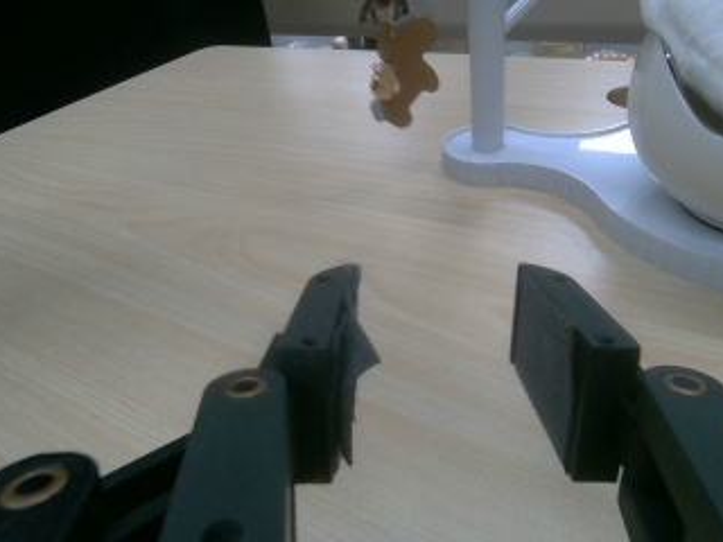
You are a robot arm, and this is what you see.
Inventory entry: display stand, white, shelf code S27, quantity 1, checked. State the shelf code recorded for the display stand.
The shelf code is S27.
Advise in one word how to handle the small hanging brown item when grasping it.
Gently
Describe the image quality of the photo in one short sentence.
The picture is somewhat soft and grainy, with muted colours.
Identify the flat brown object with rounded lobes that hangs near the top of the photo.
It looks like a bear-shaped charm or keychain.
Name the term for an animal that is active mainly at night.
Nocturnal
Depth comparison between pixel (254, 184) and the post at (489, 68): which is farther?
pixel (254, 184)
